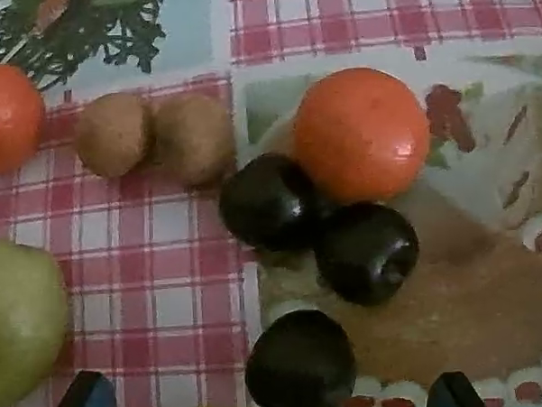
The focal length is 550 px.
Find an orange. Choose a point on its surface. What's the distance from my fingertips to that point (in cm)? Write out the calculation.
Where the fingertips would meet: at (271, 390), depth: about 12.9 cm
Orange: at (362, 128), depth: about 13.3 cm
Forward = object depth - fingertip depth = 13.3 - 12.9 = 0.4 cm
Right of the fingertips: about 2.2 cm
Down from the fingertips: about -6.3 cm
Distance = sqrt(forward^2 + right^2 + down^2) = sqrt(0.4^2 + 2.2^2 + (-6.3)^2) = 6.7 cm
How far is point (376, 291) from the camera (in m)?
0.14
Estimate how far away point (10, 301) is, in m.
0.14
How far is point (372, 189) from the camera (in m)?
0.14
